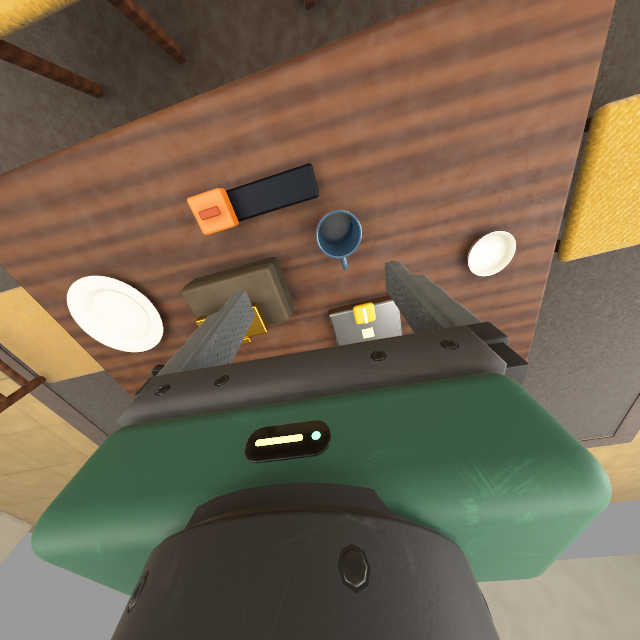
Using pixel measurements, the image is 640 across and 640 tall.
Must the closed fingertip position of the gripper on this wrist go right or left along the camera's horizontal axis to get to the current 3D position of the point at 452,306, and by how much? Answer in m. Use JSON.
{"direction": "right", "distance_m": 0.063}

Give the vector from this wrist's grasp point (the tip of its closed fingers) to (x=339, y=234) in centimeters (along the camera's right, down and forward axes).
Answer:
(4.7, -16.7, 32.3)

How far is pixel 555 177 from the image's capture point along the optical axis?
45.9 cm

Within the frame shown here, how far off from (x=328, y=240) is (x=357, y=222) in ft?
0.370

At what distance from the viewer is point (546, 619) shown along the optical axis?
3.492 metres

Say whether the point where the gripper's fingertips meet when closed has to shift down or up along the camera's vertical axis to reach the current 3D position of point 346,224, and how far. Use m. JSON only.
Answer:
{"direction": "up", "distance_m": 0.185}

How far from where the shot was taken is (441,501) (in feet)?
0.123

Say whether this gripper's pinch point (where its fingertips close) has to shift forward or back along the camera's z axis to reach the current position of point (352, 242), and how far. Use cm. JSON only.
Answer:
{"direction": "forward", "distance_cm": 28.5}

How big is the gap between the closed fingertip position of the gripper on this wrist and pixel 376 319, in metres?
0.428

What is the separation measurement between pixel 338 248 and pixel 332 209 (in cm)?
8.2

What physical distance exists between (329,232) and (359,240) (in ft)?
0.342

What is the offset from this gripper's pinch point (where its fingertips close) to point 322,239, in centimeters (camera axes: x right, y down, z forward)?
(0.9, -15.5, 32.1)

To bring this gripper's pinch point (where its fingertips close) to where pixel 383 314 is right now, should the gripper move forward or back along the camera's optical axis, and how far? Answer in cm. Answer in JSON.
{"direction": "forward", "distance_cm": 39.4}

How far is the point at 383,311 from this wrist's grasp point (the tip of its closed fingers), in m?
0.422

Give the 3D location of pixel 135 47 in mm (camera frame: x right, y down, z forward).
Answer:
(-706, -1042, 869)

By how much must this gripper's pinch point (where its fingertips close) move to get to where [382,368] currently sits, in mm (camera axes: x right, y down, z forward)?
(21, 38, -120)

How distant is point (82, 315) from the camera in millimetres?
599

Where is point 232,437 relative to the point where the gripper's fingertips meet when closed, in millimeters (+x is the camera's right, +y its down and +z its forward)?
(-18, 52, -131)

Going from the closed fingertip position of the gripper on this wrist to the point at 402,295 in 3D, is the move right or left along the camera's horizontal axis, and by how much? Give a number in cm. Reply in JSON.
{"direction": "right", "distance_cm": 5.3}

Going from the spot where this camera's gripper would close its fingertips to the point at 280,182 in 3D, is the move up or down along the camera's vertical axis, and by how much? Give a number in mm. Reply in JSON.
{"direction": "up", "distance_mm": 244}
